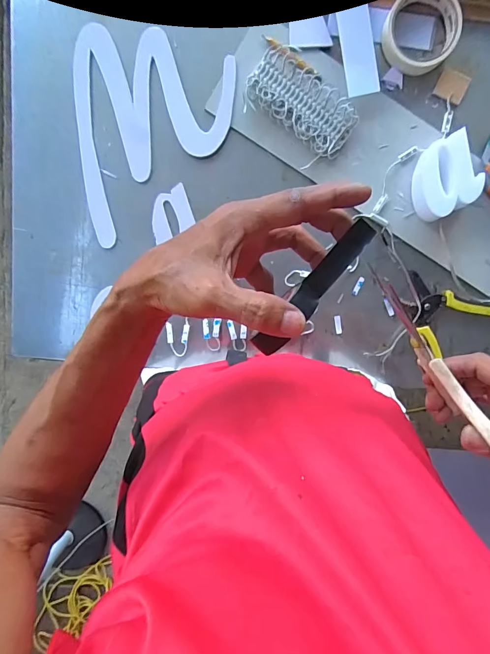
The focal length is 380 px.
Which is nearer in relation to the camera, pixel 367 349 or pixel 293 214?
pixel 293 214

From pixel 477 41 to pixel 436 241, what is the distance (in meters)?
0.254

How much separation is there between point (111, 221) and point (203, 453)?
365 mm

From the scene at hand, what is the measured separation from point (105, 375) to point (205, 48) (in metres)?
0.449

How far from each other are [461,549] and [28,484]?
0.294 meters

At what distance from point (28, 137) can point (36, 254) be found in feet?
0.505

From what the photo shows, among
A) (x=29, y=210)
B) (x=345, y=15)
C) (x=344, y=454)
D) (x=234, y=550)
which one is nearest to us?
(x=234, y=550)

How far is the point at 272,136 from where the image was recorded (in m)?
0.501

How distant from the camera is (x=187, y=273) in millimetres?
238

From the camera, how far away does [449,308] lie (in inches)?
20.55

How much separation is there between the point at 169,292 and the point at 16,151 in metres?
0.436

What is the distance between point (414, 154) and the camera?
500 millimetres

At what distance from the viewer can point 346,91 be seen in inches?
18.98

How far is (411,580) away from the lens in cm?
20.1

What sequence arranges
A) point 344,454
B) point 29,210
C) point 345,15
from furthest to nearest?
point 29,210, point 345,15, point 344,454

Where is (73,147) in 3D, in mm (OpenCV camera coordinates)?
(-230, -240, 513)

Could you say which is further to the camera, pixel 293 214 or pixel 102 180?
pixel 102 180

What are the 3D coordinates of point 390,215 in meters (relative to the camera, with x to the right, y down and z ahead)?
(0.195, -0.149, 0.511)

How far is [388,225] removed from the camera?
0.512m

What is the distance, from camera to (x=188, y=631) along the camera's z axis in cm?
17.5

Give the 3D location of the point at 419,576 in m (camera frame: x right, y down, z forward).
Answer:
(0.093, 0.133, 0.204)

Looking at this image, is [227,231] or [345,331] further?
[345,331]

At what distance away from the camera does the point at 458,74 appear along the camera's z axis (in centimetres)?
49.1
